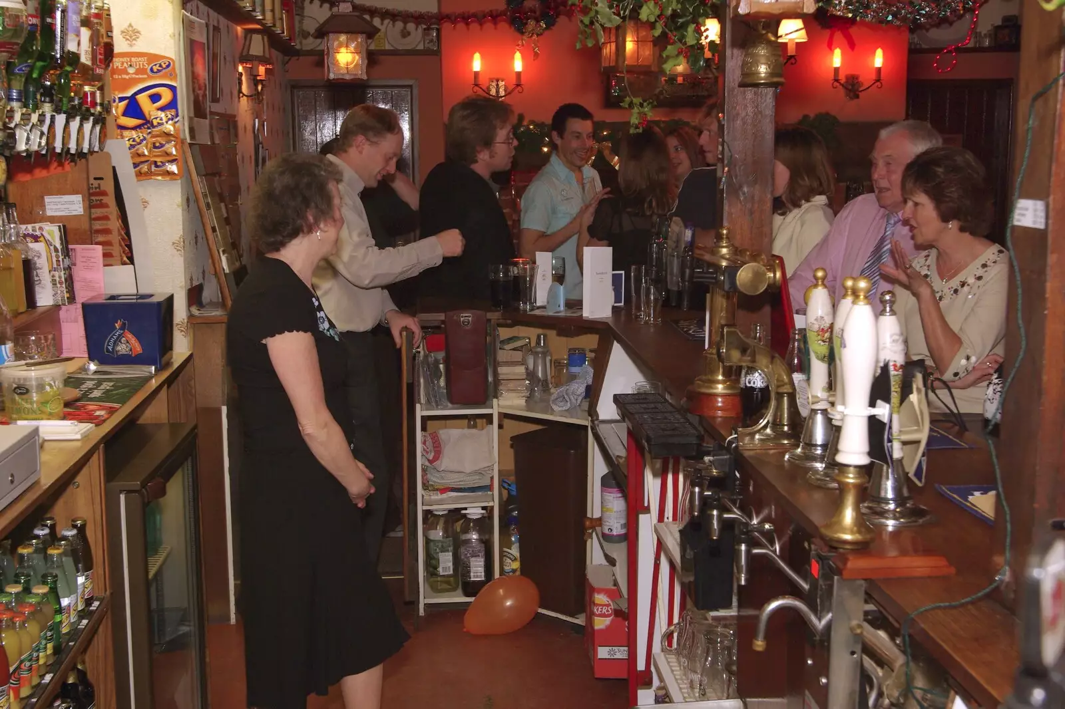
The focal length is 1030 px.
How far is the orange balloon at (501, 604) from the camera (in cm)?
415.2
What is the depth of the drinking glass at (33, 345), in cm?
284.0
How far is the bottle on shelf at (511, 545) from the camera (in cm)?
438.3
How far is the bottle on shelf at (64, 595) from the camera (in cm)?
233.4
